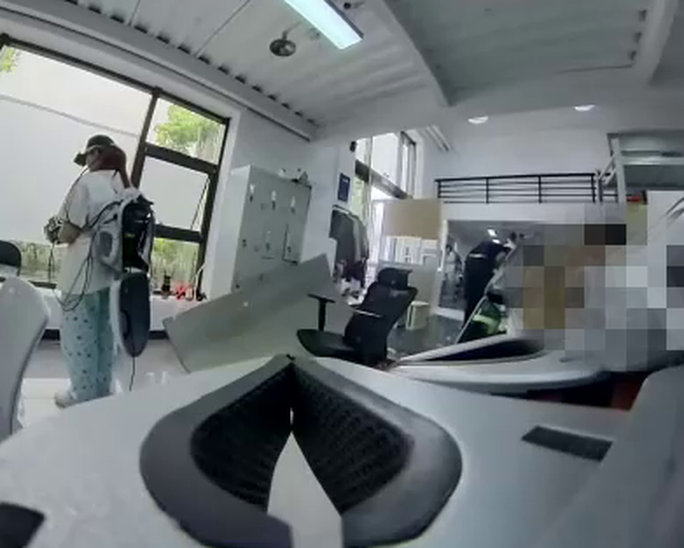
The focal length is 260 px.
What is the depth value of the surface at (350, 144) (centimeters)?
Roughly 431.9 cm
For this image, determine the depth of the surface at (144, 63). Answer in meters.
Roughly 1.515 m
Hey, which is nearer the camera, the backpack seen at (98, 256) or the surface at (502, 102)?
The backpack seen at (98, 256)
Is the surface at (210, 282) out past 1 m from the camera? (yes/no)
Yes
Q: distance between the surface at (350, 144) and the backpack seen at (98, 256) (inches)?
Roughly 168.3 in
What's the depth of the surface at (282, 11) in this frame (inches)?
Roughly 54.0 in
